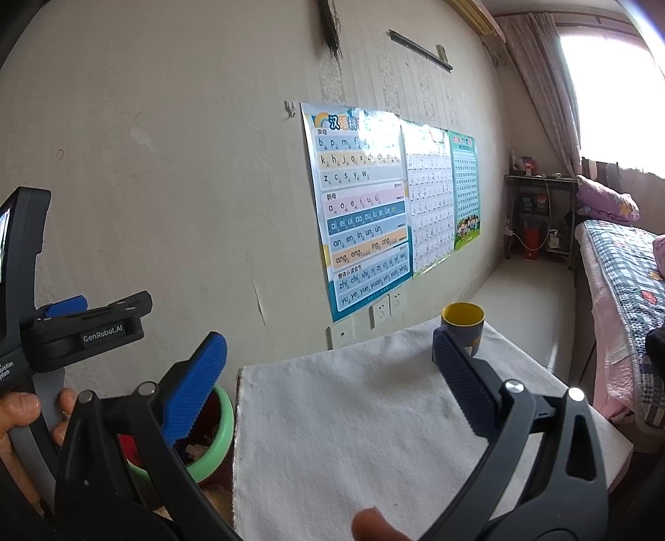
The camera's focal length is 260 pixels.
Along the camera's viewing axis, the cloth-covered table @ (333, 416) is 0.34 metres out.
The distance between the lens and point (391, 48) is 0.68 metres.
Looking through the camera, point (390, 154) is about 0.74 metres away.
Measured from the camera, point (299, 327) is 0.64 metres away.
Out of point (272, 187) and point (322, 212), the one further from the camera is point (322, 212).
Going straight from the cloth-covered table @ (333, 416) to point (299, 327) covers 0.31 metres.
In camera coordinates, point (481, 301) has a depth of 1.33 metres.
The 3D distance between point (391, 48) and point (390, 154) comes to 0.45 metres.
